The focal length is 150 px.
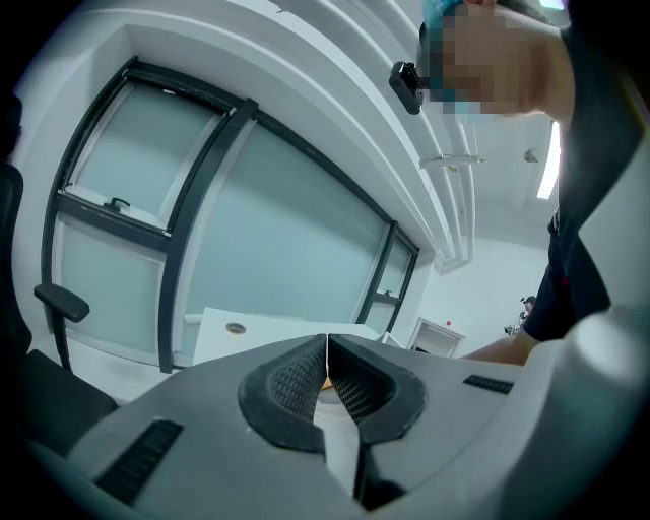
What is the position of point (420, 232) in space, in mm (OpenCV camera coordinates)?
(1198, -347, 1752)

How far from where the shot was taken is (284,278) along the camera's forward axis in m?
1.133

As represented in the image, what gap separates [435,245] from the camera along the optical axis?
2104 mm

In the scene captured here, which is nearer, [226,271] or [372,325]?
[226,271]

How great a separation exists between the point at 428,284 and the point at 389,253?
1.190 m

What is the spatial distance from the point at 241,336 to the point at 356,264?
1346 mm

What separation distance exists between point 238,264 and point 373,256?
4.647ft

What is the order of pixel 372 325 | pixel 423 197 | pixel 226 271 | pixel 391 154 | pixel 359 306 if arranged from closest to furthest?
pixel 226 271 < pixel 391 154 < pixel 423 197 < pixel 359 306 < pixel 372 325

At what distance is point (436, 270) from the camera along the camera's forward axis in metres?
2.489

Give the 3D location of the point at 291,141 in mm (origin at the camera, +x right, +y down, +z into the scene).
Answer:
(-245, -836, 916)

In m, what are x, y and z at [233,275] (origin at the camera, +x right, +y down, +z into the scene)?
(-0.604, 0.106, 0.898)

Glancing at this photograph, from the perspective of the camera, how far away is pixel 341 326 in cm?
85.7

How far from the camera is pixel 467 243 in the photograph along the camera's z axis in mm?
1909

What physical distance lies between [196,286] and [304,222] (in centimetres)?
85.3

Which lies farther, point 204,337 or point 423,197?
point 423,197

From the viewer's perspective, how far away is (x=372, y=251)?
5.690 feet

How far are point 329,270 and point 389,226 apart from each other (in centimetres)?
100.0

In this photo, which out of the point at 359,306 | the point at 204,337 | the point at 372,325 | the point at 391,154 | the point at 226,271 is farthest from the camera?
the point at 372,325

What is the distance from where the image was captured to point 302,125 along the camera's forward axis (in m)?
0.803

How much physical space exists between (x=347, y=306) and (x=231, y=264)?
1.246 metres

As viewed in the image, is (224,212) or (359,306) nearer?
(224,212)

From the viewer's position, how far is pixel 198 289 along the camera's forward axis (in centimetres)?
77.2

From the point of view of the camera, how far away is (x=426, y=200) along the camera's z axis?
1460 millimetres
